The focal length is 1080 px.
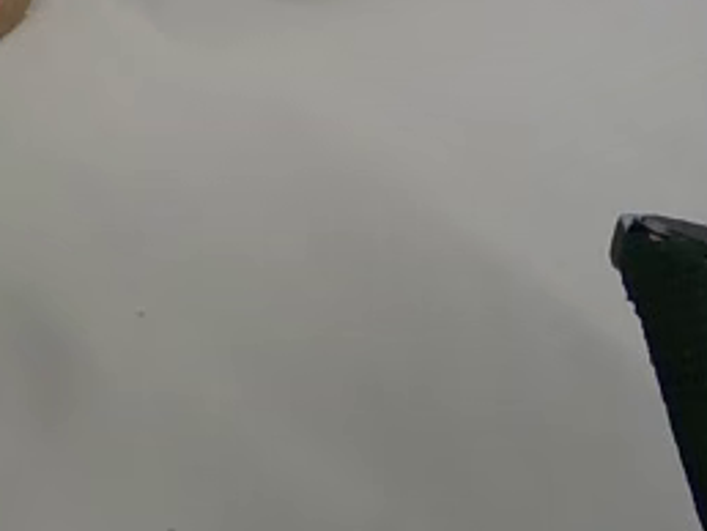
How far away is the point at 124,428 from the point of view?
0.139m

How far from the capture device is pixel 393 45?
0.179 m

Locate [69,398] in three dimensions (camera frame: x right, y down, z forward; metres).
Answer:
(-0.037, 0.017, 0.138)

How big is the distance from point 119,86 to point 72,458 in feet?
0.197

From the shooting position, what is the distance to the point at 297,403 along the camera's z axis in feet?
0.482

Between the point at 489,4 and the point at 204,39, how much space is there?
0.166 feet

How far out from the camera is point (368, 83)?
0.175m

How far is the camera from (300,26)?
0.177 meters

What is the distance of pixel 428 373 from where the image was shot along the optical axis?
153mm

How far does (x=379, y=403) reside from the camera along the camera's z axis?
149 mm

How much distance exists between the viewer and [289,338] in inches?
5.95

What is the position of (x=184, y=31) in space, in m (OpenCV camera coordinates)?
(-0.028, -0.038, 0.172)

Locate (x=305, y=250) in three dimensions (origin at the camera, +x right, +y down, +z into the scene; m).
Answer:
(-0.008, -0.002, 0.158)

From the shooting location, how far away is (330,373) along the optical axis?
5.91 inches
